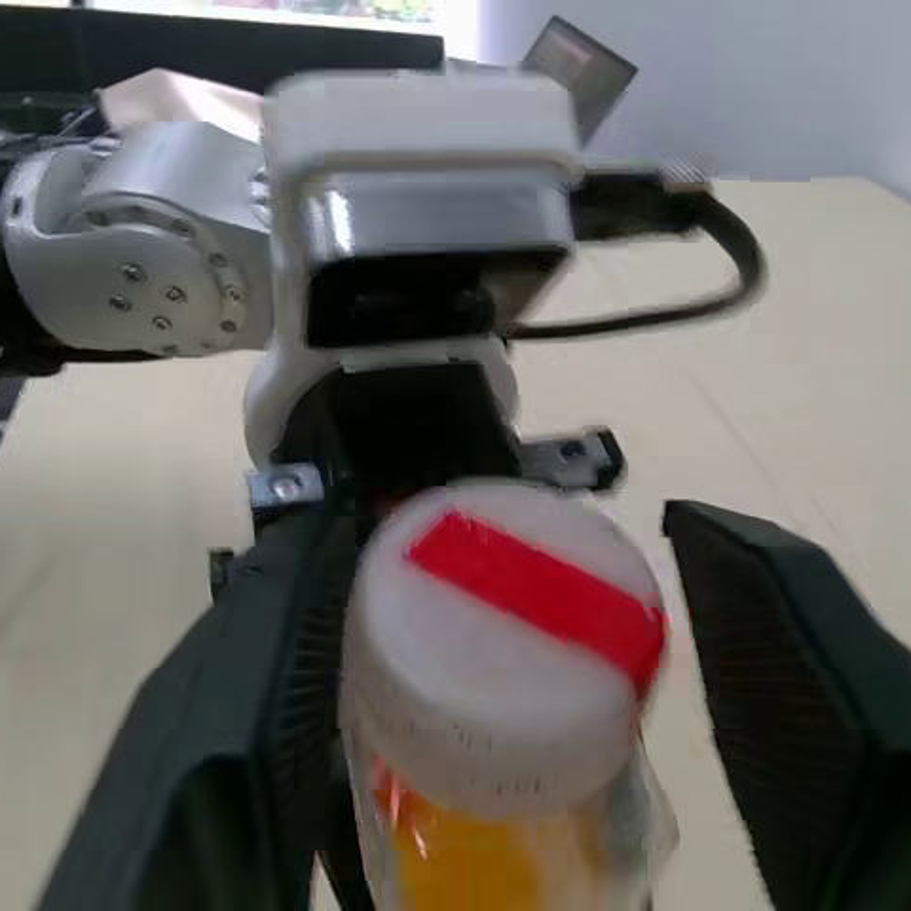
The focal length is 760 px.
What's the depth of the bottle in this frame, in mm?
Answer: 85mm.
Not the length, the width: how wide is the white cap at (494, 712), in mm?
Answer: 34mm.
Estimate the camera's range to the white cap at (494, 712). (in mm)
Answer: 78mm.
